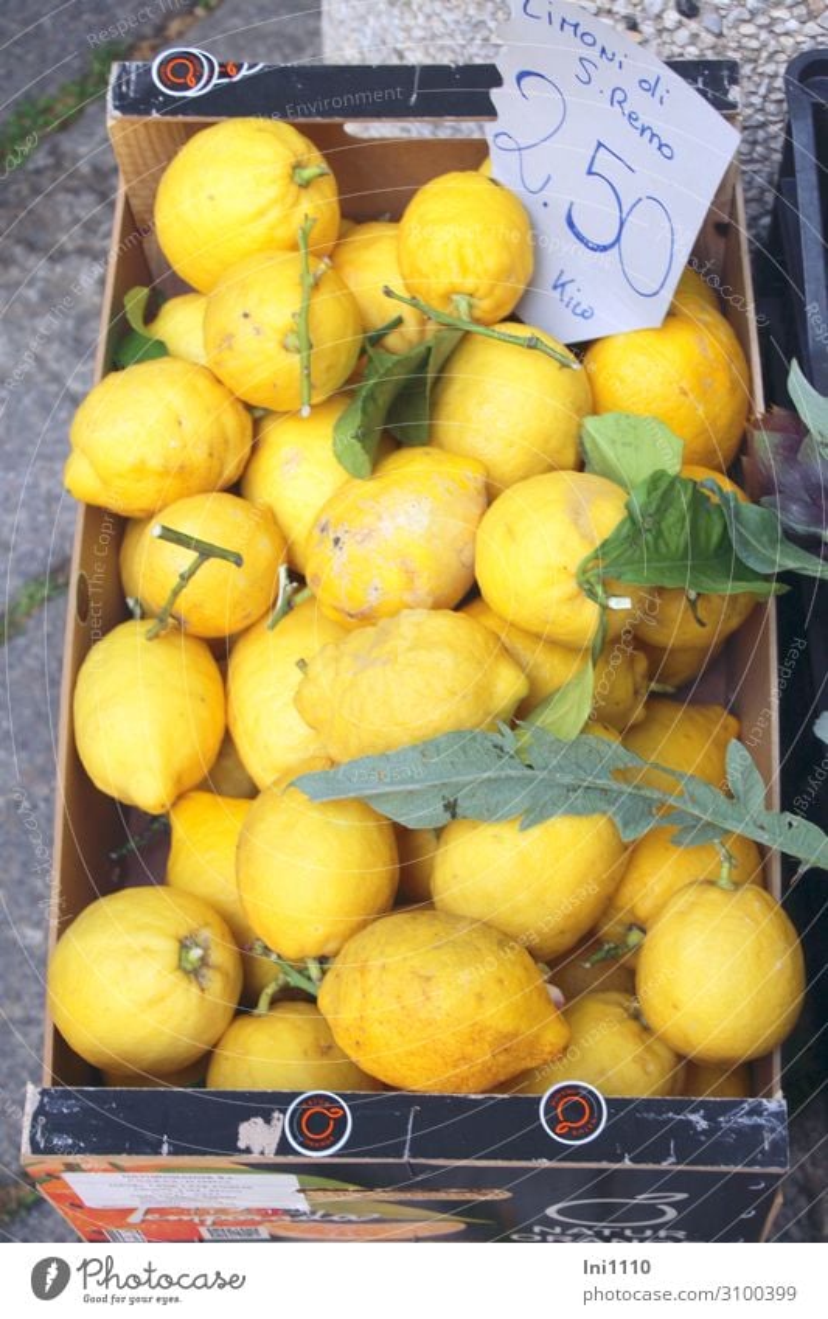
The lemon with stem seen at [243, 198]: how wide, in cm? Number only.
10.0
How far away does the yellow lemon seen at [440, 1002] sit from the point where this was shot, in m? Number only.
0.993
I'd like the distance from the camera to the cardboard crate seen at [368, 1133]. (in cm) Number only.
99.8
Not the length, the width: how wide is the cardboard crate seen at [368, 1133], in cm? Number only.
34.1
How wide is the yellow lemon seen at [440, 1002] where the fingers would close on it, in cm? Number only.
8.0
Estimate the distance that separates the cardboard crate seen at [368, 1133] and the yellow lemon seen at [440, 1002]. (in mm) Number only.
68
